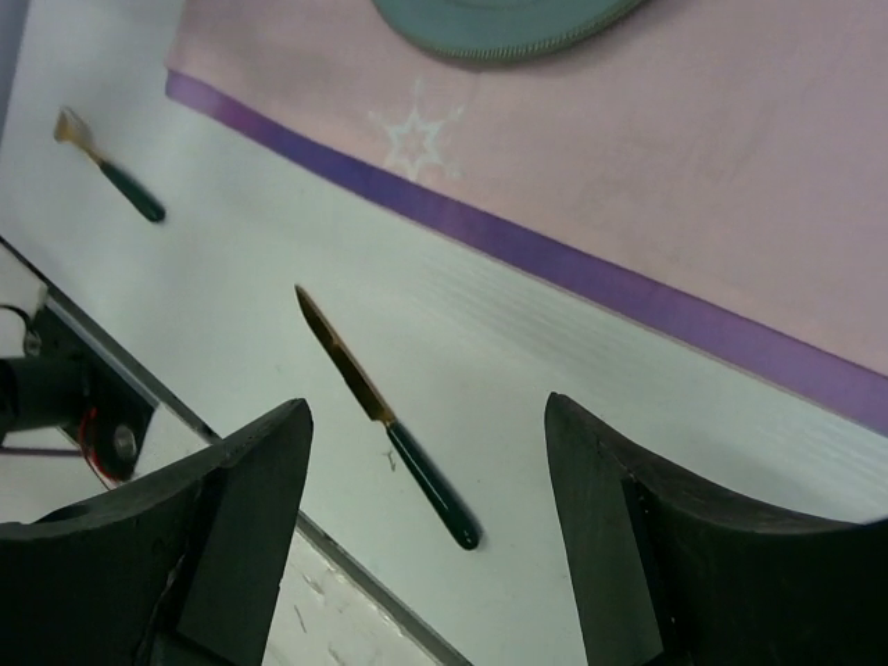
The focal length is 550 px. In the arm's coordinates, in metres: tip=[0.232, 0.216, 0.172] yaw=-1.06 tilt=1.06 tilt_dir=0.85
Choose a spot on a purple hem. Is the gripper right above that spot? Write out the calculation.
Purple hem: pixel (849, 389)
Going straight down, the gripper lands at: (582, 396)
Error right in the image ≈ 0.107 m
Error up in the image ≈ 0.002 m
Image right, in the arm's axes = (cos(yaw), sin(yaw)) = (cos(-1.06), sin(-1.06)) = (0.489, -0.872)
Image up, in the arm's axes = (-sin(yaw), cos(yaw)) = (0.872, 0.489)
Move = error right · image right + error up · image up = 0.107 · (0.489, -0.872) + 0.002 · (0.872, 0.489) = (0.054, -0.092) m
Target = tip + move = (0.232, 0.216) + (0.054, -0.092) = (0.286, 0.124) m
Length of the move = √(0.054² + (-0.092)²) = 0.107 m
Lined up (within 0.02 m)? 0.107 ≥ 0.02, so no
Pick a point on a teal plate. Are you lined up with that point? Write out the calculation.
Teal plate: pixel (476, 31)
Going straight down, the gripper lands at: (582, 396)
Error right in the image ≈ -0.039 m
Error up in the image ≈ 0.186 m
Image right, in the arm's axes = (cos(yaw), sin(yaw)) = (cos(-1.06), sin(-1.06)) = (0.489, -0.872)
Image up, in the arm's axes = (-sin(yaw), cos(yaw)) = (0.872, 0.489)
Move = error right · image right + error up · image up = -0.039 · (0.489, -0.872) + 0.186 · (0.872, 0.489) = (0.143, 0.125) m
Target = tip + move = (0.232, 0.216) + (0.143, 0.125) = (0.375, 0.341) m
Length of the move = √(0.143² + 0.125²) = 0.190 m
Lined up (within 0.02 m)? 0.190 ≥ 0.02, so no
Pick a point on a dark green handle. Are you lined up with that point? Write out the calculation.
Dark green handle: pixel (146, 204)
Going straight down, the gripper lands at: (582, 396)
Error right in the image ≈ -0.339 m
Error up in the image ≈ 0.151 m
Image right, in the arm's axes = (cos(yaw), sin(yaw)) = (cos(-1.06), sin(-1.06)) = (0.489, -0.872)
Image up, in the arm's axes = (-sin(yaw), cos(yaw)) = (0.872, 0.489)
Move = error right · image right + error up · image up = -0.339 · (0.489, -0.872) + 0.151 · (0.872, 0.489) = (-0.034, 0.369) m
Target = tip + move = (0.232, 0.216) + (-0.034, 0.369) = (0.198, 0.585) m
Length of the move = √((-0.034)² + 0.369²) = 0.371 m
Lined up (within 0.02 m)? 0.371 ≥ 0.02, so no
